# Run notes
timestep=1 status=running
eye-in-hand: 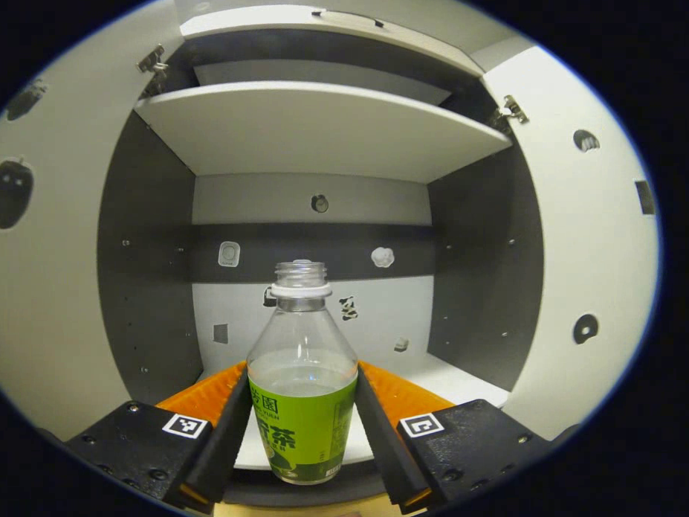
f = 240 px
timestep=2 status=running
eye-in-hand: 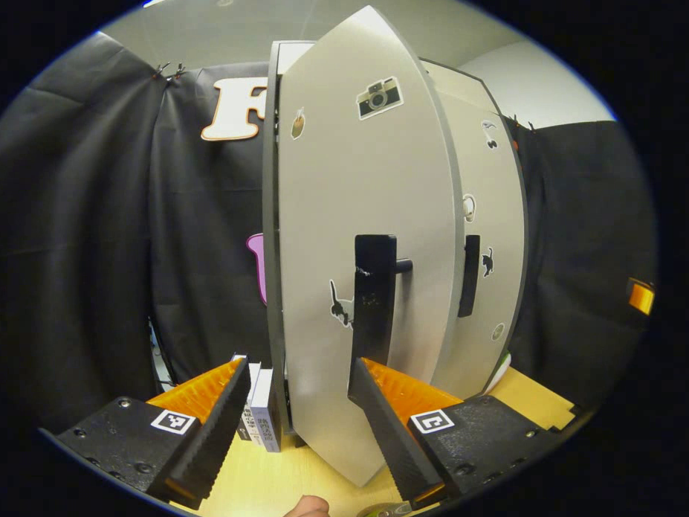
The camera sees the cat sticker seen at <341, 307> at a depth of 21.8 centimeters.
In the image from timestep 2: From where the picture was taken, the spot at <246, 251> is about 65.9 centimeters away.
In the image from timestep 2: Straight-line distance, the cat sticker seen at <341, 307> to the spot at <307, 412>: 25.2 centimeters.
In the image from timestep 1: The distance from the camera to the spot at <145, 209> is 19.2 centimeters.
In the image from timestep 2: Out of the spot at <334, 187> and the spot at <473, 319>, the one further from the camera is the spot at <473, 319>.
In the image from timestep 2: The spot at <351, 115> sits 17.3 centimeters from the camera.
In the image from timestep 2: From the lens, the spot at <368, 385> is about 10.9 centimeters away.
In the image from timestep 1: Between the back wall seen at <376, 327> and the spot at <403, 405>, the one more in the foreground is the spot at <403, 405>.
